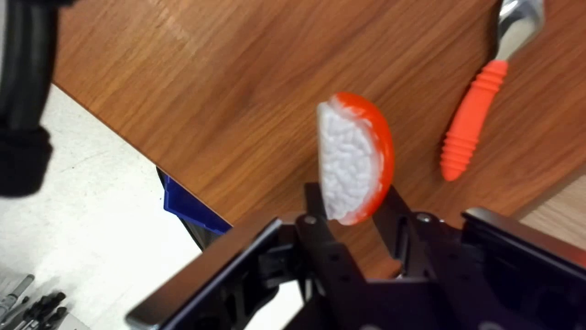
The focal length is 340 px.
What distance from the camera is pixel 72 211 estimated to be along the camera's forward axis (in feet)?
3.435

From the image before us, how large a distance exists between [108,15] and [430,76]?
198 millimetres

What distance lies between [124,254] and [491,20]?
1216 millimetres

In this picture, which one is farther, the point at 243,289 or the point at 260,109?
the point at 260,109

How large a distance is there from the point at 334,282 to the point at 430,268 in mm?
29

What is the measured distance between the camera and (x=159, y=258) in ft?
3.807

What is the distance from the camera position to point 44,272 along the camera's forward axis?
1.123 meters

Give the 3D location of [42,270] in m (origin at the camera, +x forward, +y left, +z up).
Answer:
(1.119, 0.835, -0.347)

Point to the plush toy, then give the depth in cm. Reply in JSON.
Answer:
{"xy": [345, 161], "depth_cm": 14.1}

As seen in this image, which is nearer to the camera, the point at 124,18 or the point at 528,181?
the point at 124,18

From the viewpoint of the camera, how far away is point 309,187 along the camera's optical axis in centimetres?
15.9

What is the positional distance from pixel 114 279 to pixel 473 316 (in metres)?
1.335

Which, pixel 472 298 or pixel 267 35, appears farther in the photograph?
pixel 267 35

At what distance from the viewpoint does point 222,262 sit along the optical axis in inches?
3.97

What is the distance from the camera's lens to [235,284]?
0.317 feet

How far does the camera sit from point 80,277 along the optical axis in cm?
115.1

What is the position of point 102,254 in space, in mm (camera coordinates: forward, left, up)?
(1120, 636, -294)

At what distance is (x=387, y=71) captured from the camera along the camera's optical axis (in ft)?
0.707
